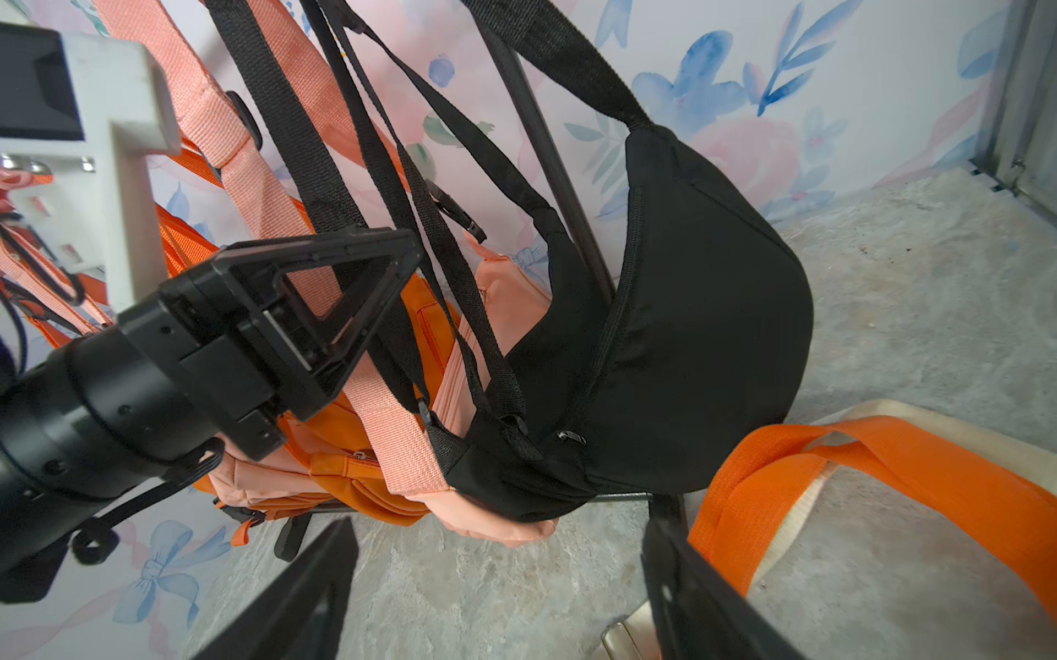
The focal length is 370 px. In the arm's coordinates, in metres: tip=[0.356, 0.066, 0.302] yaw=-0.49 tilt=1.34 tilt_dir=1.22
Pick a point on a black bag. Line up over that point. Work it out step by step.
Black bag: pixel (703, 320)
Spot straight below the gripper: below the picture
Gap right in the picture ≈ 0.087 m
Gap up in the picture ≈ 0.186 m
Picture right, in the arm's axes = (cos(yaw), sin(yaw)) = (cos(-0.49), sin(-0.49)) = (0.882, -0.471)
Picture up, in the arm's axes = (-sin(yaw), cos(yaw)) = (0.471, 0.882)
Move = gap right × picture right + gap up × picture up = 0.087 × (0.882, -0.471) + 0.186 × (0.471, 0.882) = (0.164, 0.123) m
Target = tip + move = (0.356, 0.066) + (0.164, 0.123) = (0.520, 0.189) m
Distance to move = √(0.164² + 0.123²) = 0.205 m
Lined up before moving (within 0.02 m)? 0.205 ≥ 0.02, so no
